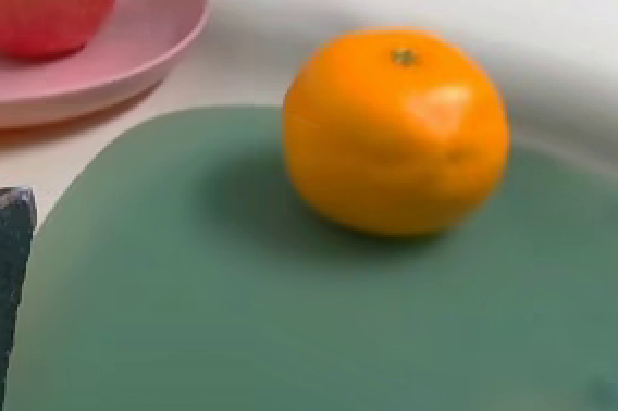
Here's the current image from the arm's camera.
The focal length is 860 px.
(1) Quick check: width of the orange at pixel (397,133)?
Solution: 7.3 centimeters
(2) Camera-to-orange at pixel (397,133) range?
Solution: 26.5 centimeters
